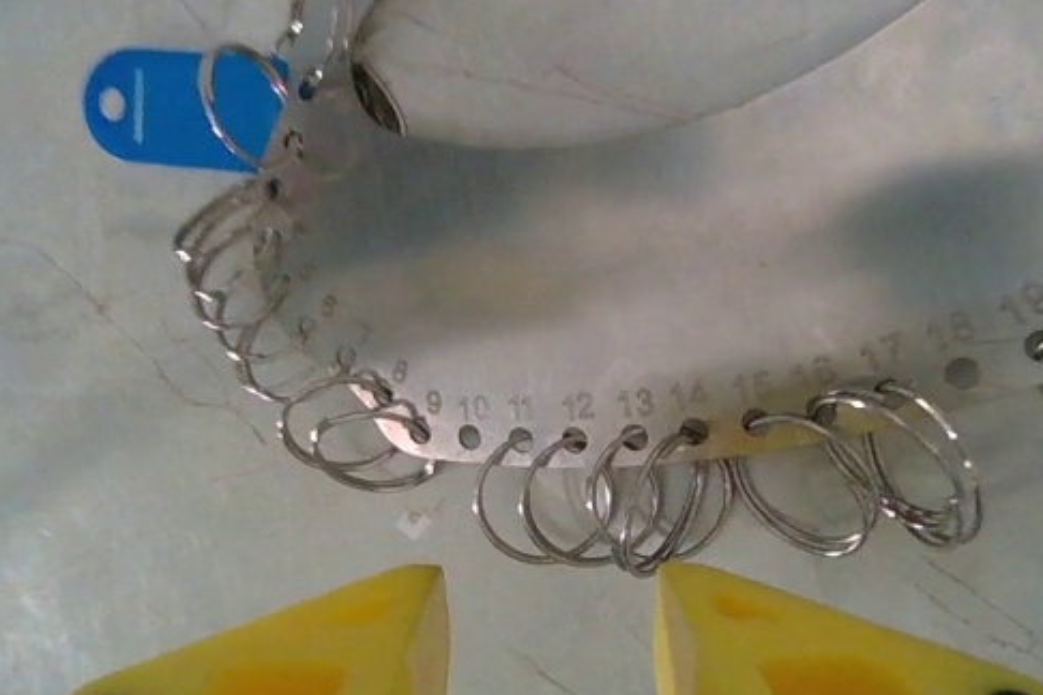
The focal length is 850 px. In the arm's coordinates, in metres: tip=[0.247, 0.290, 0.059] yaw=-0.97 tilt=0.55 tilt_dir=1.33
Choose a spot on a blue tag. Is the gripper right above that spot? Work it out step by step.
Blue tag: at (142, 104)
Where the gripper would land: (658, 488)
Offset right in the image ≈ -0.100 m
Offset up in the image ≈ 0.068 m
Image right, in the arm's axes = (cos(yaw), sin(yaw)) = (cos(-0.97), sin(-0.97)) = (0.565, -0.825)
Image up, in the arm's axes = (-sin(yaw), cos(yaw)) = (0.825, 0.565)
Move = offset right * image right + offset up * image up = -0.100 * (0.565, -0.825) + 0.068 * (0.825, 0.565) = (0.000, 0.121) m
Goal = tip + move = (0.247, 0.290) + (0.000, 0.121) = (0.247, 0.411) m
Distance to move = sqrt(0.000^2 + 0.121^2) = 0.121 m
Lined up (within 0.02 m)? 0.121 >= 0.02, so no
